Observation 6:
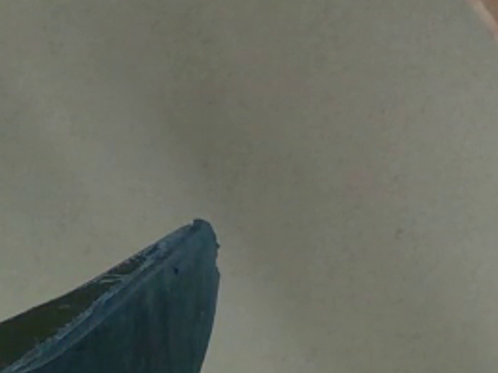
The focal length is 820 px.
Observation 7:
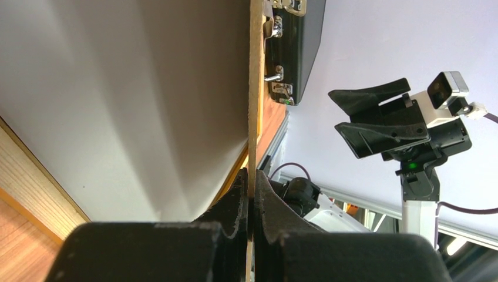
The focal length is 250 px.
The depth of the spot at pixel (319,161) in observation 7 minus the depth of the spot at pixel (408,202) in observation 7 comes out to 440 millimeters.
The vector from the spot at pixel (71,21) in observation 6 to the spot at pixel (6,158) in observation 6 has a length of 53 millimeters.
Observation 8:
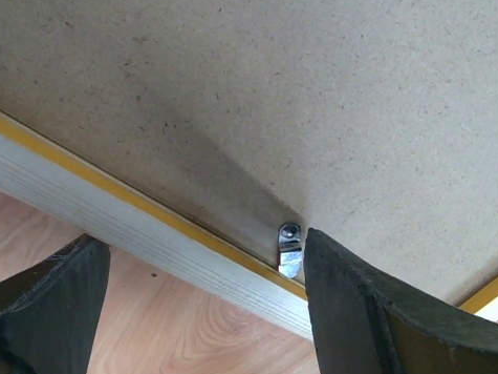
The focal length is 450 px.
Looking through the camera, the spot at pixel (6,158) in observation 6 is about 307 millimeters away.
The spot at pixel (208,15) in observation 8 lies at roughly 114 millimeters from the camera.
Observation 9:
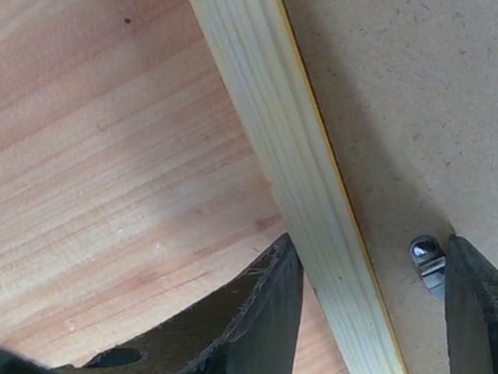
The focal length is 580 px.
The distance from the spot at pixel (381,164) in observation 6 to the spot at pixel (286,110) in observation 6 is 40 millimeters.
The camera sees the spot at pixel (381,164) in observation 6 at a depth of 304 millimeters.
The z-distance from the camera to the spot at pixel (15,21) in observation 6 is 295 millimeters.
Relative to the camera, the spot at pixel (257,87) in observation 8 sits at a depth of 127 millimeters.
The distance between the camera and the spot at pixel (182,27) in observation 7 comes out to 216 millimeters.
